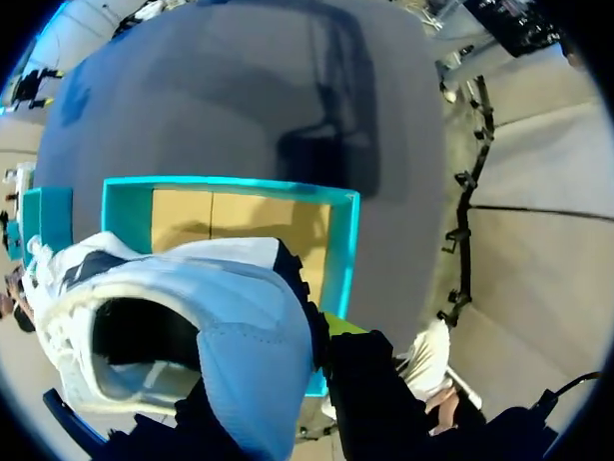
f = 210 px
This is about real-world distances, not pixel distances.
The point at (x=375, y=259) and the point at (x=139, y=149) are 55.4 centimeters apart.
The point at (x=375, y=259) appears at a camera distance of 37.6 centimeters.
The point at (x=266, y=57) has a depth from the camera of 32.5 centimeters.
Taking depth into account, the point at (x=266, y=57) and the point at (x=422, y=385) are 130.5 centimeters apart.
